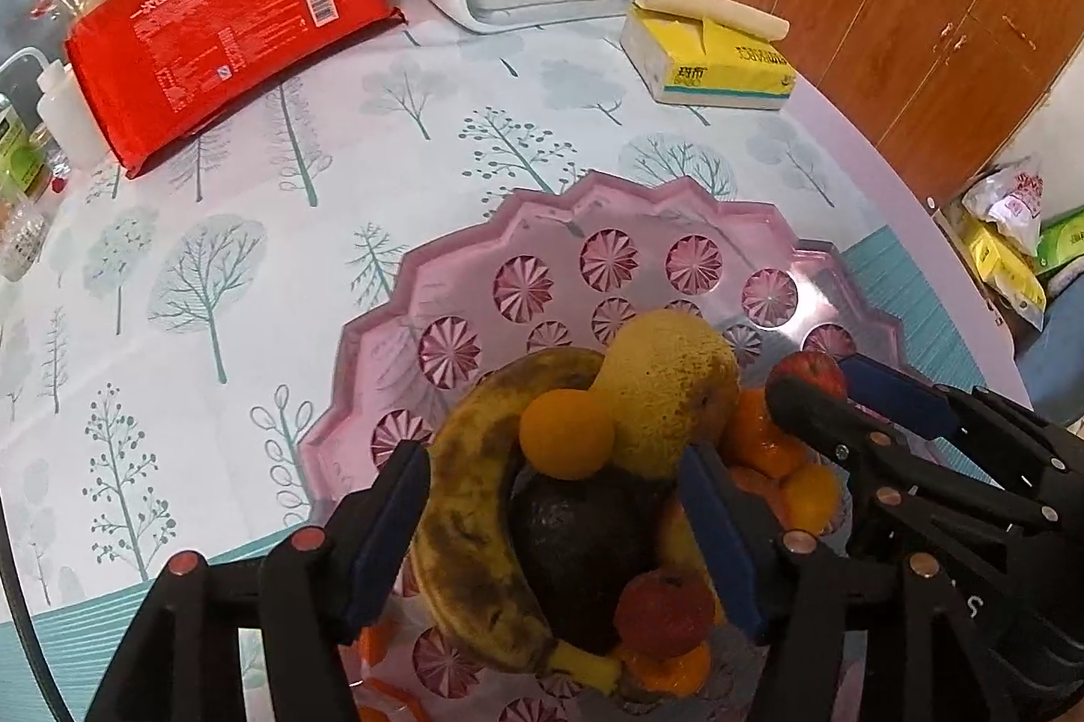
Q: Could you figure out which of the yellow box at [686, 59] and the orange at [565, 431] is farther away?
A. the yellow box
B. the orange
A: A. the yellow box
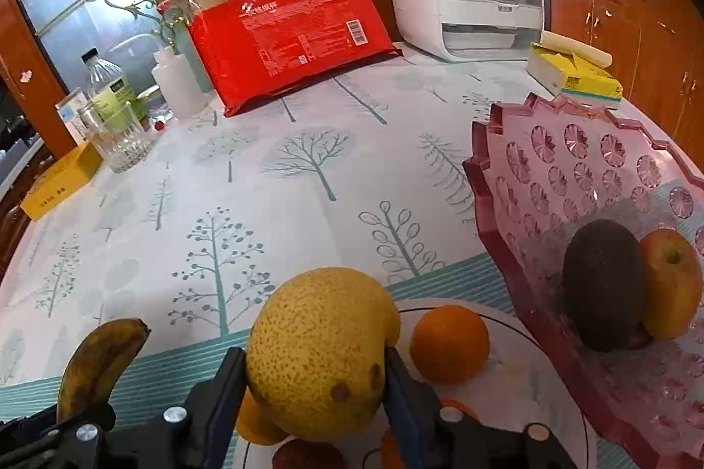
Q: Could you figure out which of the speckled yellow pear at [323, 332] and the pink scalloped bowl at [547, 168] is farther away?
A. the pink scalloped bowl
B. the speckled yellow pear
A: A. the pink scalloped bowl
